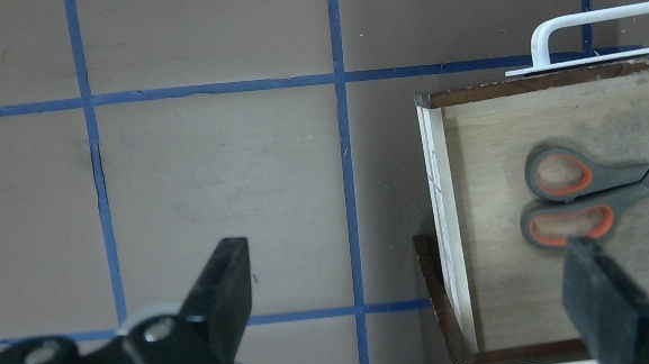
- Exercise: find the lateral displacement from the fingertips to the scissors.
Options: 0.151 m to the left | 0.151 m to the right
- 0.151 m to the right
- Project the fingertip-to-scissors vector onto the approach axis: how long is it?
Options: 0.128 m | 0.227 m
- 0.227 m
